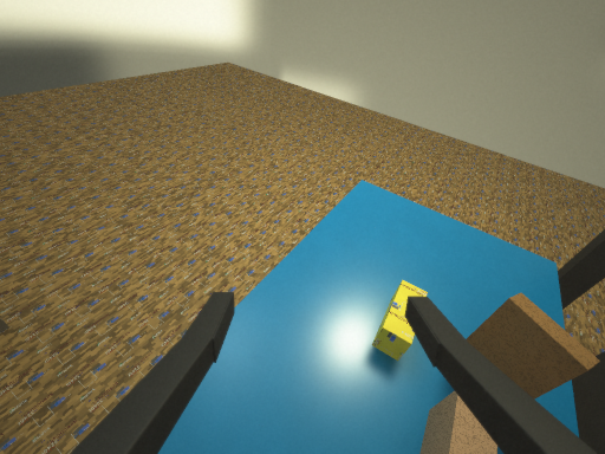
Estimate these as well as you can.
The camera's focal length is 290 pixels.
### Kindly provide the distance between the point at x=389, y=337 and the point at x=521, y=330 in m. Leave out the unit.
0.186

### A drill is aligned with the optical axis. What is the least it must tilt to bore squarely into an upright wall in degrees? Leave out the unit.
41

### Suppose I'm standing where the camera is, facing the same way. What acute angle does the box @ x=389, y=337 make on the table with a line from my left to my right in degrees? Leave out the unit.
59

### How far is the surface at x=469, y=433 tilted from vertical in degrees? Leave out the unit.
90

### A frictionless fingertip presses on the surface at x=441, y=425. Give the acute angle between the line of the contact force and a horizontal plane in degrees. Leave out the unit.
0

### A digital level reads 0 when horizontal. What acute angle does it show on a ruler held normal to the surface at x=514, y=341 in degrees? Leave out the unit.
0

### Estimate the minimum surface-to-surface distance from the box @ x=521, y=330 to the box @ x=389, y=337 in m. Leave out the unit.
0.075

